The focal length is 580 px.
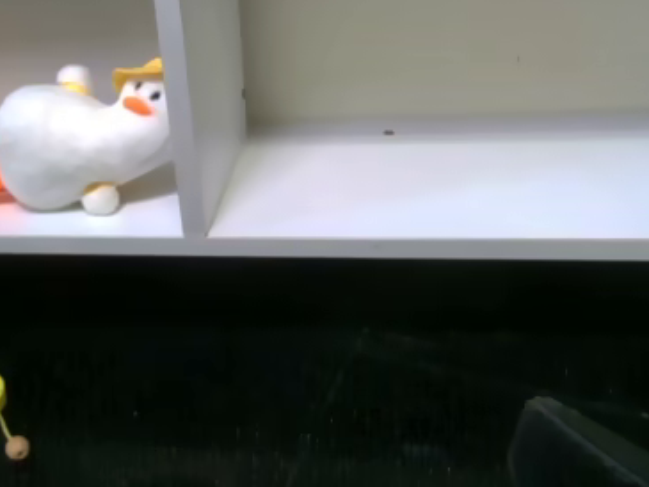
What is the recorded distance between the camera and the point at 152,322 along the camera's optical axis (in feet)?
1.284

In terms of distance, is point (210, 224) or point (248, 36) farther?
point (248, 36)

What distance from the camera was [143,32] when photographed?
1.348ft

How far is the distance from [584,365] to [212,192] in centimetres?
23.4

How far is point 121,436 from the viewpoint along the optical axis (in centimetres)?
30.6

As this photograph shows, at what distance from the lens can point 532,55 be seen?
0.448m

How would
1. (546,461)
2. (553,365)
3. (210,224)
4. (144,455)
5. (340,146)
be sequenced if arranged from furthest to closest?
(340,146) > (553,365) > (210,224) > (144,455) > (546,461)

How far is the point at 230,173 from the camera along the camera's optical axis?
376 millimetres

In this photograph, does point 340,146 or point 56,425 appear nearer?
point 56,425

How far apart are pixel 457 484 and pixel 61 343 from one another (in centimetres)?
25.5

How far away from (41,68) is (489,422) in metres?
0.392

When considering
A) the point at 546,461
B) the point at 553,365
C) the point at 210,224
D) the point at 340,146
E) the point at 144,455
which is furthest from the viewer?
the point at 340,146

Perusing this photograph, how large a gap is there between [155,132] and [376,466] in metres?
0.211

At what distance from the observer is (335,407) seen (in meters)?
0.327

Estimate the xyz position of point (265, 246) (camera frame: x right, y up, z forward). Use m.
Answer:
(-0.033, -0.001, 0.314)

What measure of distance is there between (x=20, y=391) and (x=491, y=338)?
0.290 metres

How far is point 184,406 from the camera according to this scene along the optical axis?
1.069 feet

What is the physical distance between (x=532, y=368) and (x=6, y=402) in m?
0.307

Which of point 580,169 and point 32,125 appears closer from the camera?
point 32,125

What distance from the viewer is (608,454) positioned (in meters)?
0.083

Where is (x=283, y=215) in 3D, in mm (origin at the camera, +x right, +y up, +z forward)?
(-25, 16, 334)

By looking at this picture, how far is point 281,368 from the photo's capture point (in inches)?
13.88

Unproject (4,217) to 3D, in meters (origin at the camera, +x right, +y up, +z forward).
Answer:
(-0.196, 0.016, 0.332)
